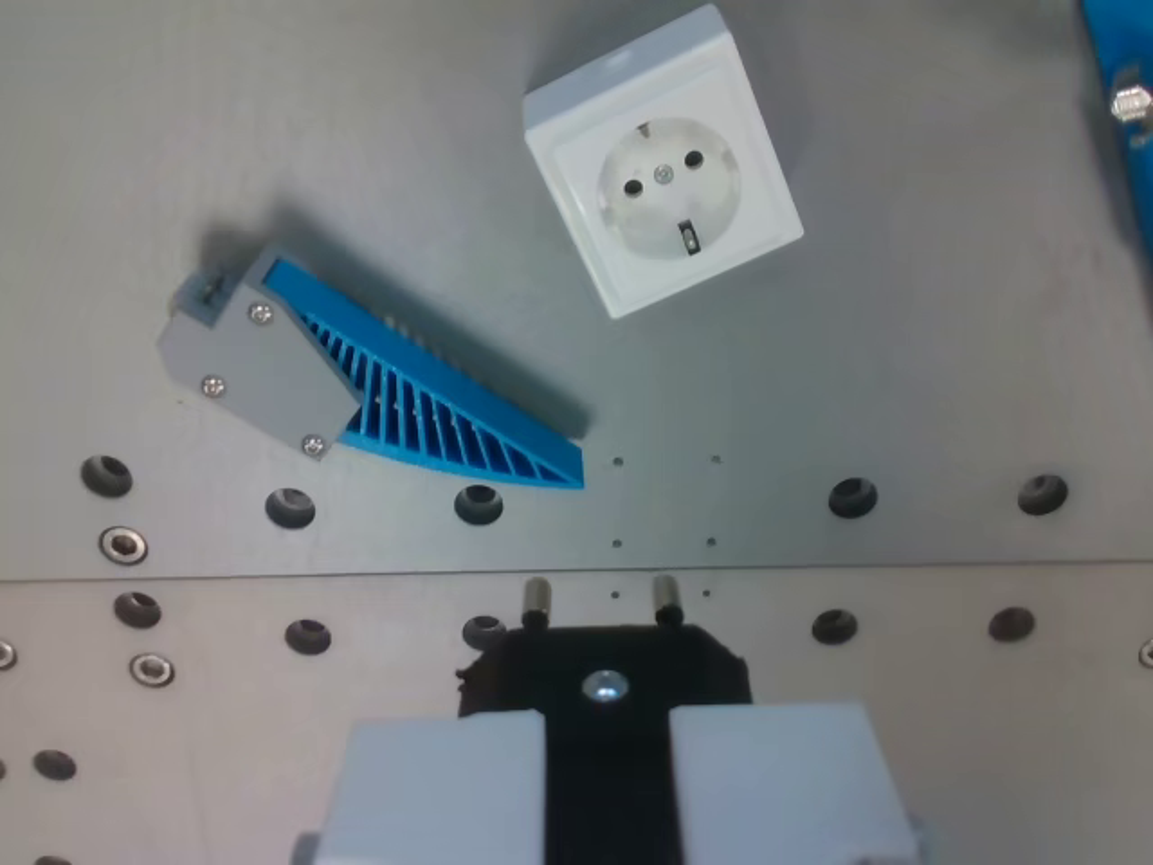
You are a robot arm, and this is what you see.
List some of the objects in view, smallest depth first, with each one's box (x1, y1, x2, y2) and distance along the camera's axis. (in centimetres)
- white power socket: [524, 5, 803, 317]; 31.3 cm
- blue plastic part: [263, 260, 584, 488]; 35.4 cm

